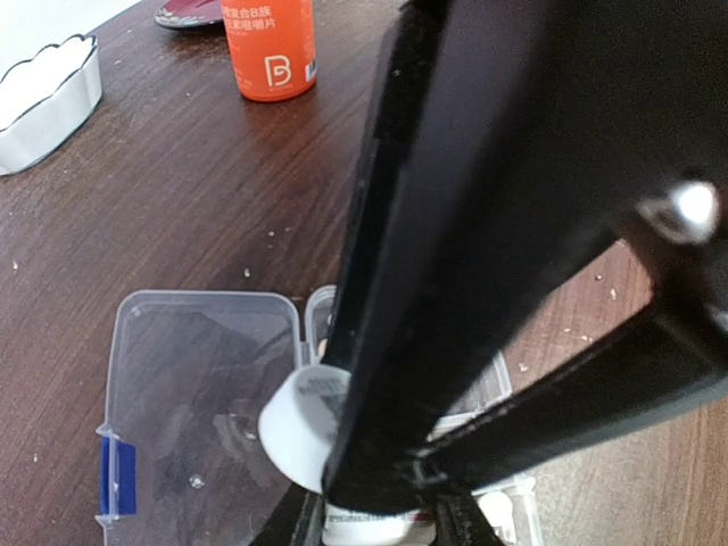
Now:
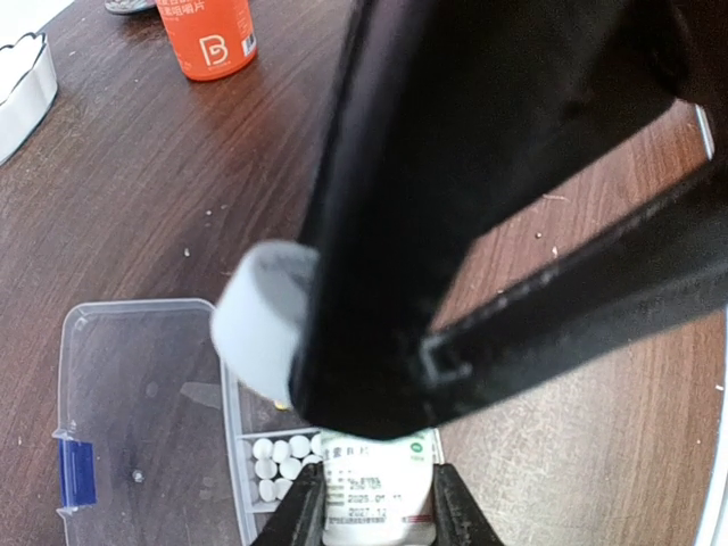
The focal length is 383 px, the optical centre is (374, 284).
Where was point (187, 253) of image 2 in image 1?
[247, 273]
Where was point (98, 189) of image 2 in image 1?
[145, 198]
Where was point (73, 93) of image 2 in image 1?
[118, 100]
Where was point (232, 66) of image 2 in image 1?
[293, 90]
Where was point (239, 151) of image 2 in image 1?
[303, 175]
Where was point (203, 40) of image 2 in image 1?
[268, 59]
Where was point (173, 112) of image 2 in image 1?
[229, 129]
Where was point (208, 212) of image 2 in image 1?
[271, 233]
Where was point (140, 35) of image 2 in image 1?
[190, 51]
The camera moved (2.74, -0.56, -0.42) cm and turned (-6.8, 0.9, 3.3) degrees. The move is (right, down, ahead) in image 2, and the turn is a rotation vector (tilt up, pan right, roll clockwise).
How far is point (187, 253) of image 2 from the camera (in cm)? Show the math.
In image 1: (247, 273)
Lens distortion: too large to triangulate
Estimated depth ≈ 15.8 cm
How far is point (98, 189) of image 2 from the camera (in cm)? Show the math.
In image 1: (145, 198)
Lens distortion: too large to triangulate
Estimated depth ≈ 17.2 cm
